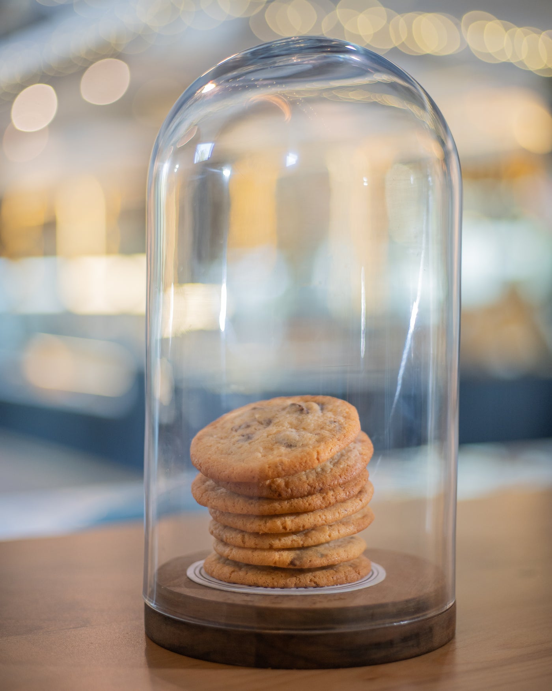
**Question:** Depth estimate for point (226,517), please.
**Answer:** 57.8 cm

**Question:** Compared to the white paper doily at (254,589), how much farther from the lens is point (279,263)?
**Answer:** 13.0 cm

**Question:** From the camera, how far is the round wooden base at (305,618)?
**Answer:** 54.1 cm

**Question:** What distance is there between the white paper doily at (254,589) and the stack of cookies at (286,492)?
**Answer:** 4.9 cm

**Question:** Estimate the distance from the camera to the stack of cookies.
**Answer:** 56.2 cm

**Question:** Need depth of point (233,275) from the camera.
**Answer:** 65.6 cm

**Question:** Depth reading at point (450,438)?
**Answer:** 65.5 cm

